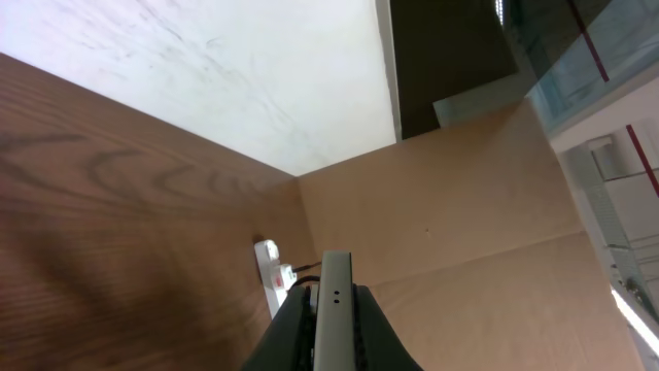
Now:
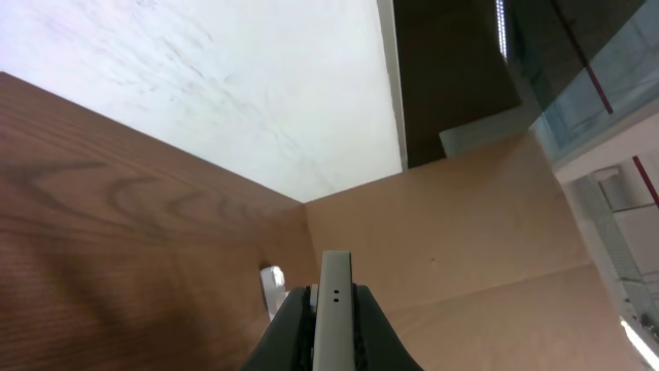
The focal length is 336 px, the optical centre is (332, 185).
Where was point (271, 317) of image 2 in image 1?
[266, 290]
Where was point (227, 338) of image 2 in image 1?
[221, 312]
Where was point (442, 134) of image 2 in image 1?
[436, 104]
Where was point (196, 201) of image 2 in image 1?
[184, 175]
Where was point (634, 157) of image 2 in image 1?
[628, 126]
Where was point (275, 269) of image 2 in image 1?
[269, 243]
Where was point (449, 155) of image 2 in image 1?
[443, 125]
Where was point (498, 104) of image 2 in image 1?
[495, 72]
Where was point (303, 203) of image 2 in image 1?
[296, 176]
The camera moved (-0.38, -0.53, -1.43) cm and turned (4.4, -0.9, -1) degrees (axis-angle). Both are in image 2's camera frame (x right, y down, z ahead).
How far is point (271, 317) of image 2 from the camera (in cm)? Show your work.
In image 1: (266, 290)
Lens distortion: small
Corrected for the turn = (266, 290) rotated by (-4.4, 0.9, 1) degrees = (268, 318)
Disparity in x = 268 - 271 = -3 px, too small to triangulate
Depth by eye ≈ 67.4 cm
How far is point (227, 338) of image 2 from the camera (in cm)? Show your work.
In image 1: (221, 312)
Lens distortion: small
Corrected for the turn = (221, 312) rotated by (-4.4, 0.9, 1) degrees = (221, 340)
Disparity in x = 221 - 227 = -6 px, too small to triangulate
Depth by eye ≈ 52.1 cm
